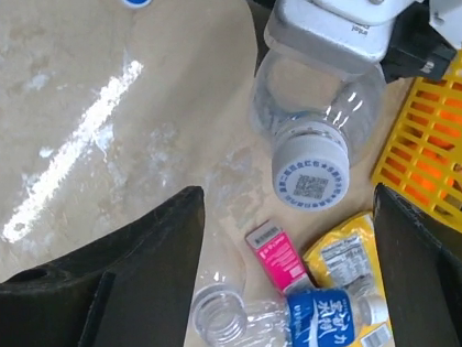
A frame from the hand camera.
[request] Mirror this picture across its horizontal midline: is the bottle located at (x=318, y=117) now left or right of centre?
[reply] right
[request] To remove the bottle located at (x=318, y=117) from the shot by discarding one half, left or right, which half goes?
[reply] right
